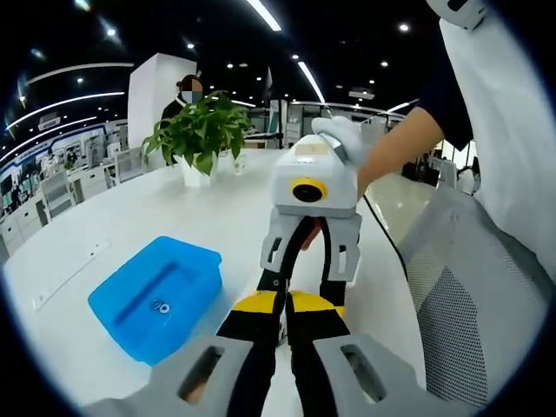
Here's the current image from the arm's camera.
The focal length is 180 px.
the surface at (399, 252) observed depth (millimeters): 296
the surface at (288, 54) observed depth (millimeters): 2816
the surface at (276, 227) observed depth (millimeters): 182
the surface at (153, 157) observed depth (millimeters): 2142
